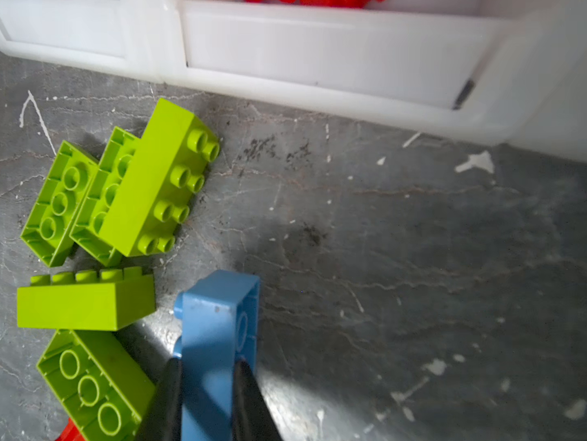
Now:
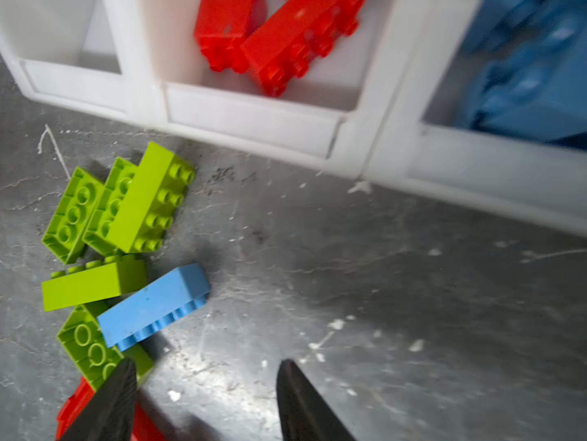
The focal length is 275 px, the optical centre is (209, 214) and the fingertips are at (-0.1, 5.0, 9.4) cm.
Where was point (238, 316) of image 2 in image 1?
[282, 346]
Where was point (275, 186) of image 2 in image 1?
[338, 164]
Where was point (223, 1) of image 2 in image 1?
out of view
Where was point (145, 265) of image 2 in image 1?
[153, 278]
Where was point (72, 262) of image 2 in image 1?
[59, 264]
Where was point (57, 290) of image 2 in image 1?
[38, 304]
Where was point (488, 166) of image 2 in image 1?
out of view
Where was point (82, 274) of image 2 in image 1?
[70, 289]
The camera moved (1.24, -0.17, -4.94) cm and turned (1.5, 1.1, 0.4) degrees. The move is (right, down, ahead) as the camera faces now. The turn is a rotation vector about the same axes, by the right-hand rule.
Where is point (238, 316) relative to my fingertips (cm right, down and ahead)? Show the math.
Match in image 1: (282, 346)
Lens distortion: small
Corrected for the turn = (282, 346) rotated by (-1.5, -1.1, -0.4) degrees = (278, 354)
Disparity in x = 278 - 238 = 40 px
Pixels from centre = 278 - 209 = 69 px
Depth = (focal length * move right - pixels from centre * move ahead) / disparity = (275 * 1.24 - 69 * (-4.94)) / 40 = (341 - (-340.86)) / 40 = 681.86 / 40 = 17.0 cm
Right of the camera ~ 1.8 cm
Down from the camera ~ 6.0 cm
From the fingertips = (right, down, depth) - fingertips = (1.8, 6.0, 17.0) - (-0.1, 5.0, 9.4) = (1.9, 1.0, 7.6) cm
Would closing now pinch that exact spot? no
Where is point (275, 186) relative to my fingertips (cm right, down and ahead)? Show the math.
Match in image 1: (338, 164)
Lens distortion: small
Corrected for the turn = (338, 164) rotated by (-1.5, -1.1, -0.4) degrees = (331, 171)
Disparity in x = 331 - 275 = 56 px
Pixels from centre = 331 - 209 = 122 px
Depth = (focal length * move right - pixels from centre * move ahead) / disparity = (275 * 1.24 - 122 * (-4.94)) / 56 = (341 - (-602.68)) / 56 = 943.68 / 56 = 16.9 cm
Right of the camera = (x - centre x) * depth / focal length = (275 - 209) * 16.9 / 275 = 4.1 cm
Down from the camera = (y - centre y) * depth / focal length = (186 - 214) * 16.9 / 275 = -1.7 cm
From the fingertips = (right, down, depth) - fingertips = (4.1, -1.7, 16.9) - (-0.1, 5.0, 9.4) = (4.2, -6.7, 7.5) cm
Would closing now pinch that exact spot? no
